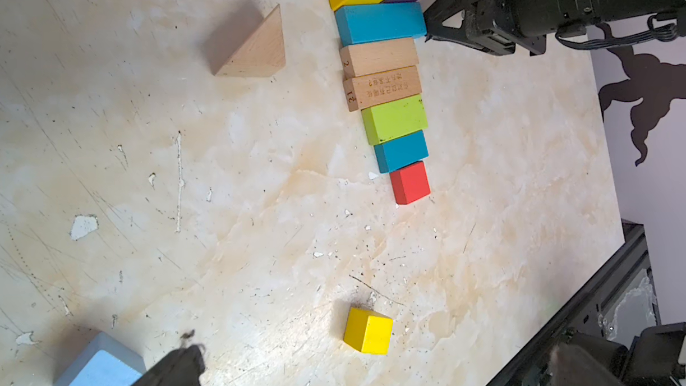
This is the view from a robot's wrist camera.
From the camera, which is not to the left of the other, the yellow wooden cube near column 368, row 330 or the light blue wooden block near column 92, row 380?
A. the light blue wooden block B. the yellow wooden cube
B
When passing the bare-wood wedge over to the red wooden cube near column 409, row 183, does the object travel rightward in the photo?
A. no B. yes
B
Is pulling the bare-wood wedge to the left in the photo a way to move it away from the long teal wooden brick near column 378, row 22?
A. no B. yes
B
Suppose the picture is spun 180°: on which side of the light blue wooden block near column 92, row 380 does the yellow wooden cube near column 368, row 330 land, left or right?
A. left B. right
A
